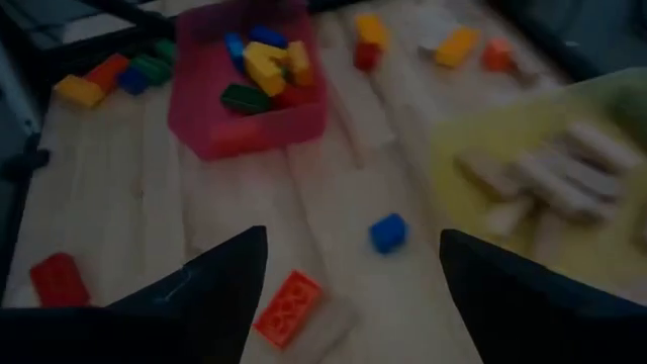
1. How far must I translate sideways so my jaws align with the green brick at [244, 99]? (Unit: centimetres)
12.1cm to the left to line up with the green brick at [244, 99].
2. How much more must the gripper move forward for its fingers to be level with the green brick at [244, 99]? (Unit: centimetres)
Roughly 35.2cm.
